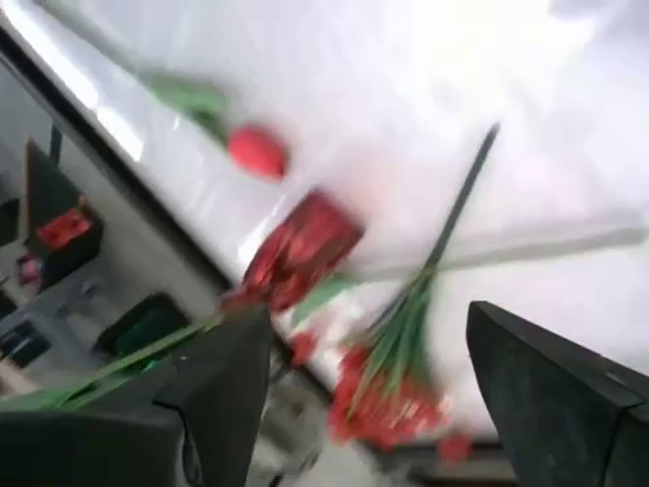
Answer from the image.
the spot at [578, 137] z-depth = 21.5 centimeters
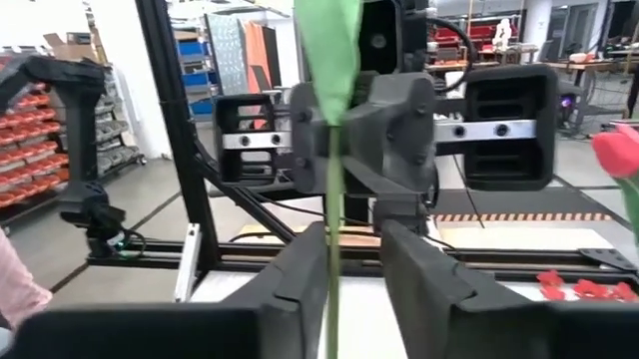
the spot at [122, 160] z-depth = 413.6 centimeters
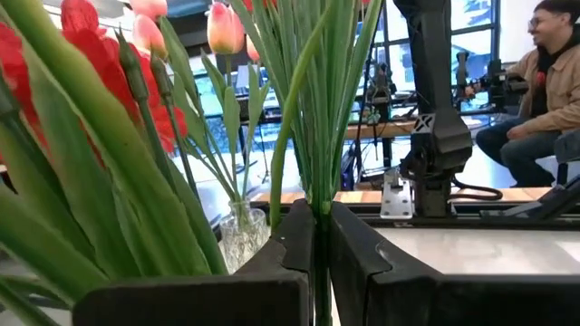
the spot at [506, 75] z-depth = 154.2 centimeters
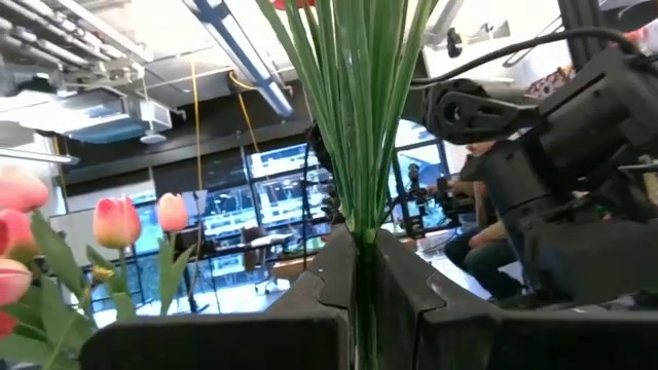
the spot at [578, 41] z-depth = 45.1 centimeters
